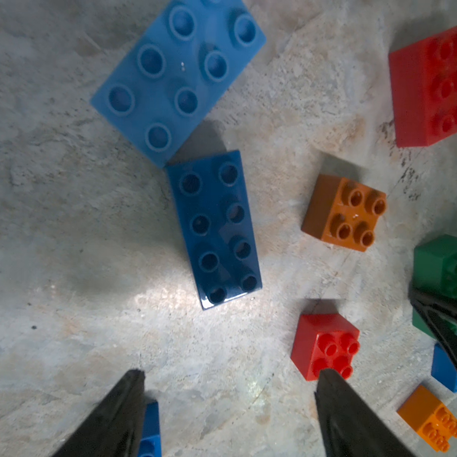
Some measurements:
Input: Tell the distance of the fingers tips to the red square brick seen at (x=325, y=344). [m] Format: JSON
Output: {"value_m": 0.078}
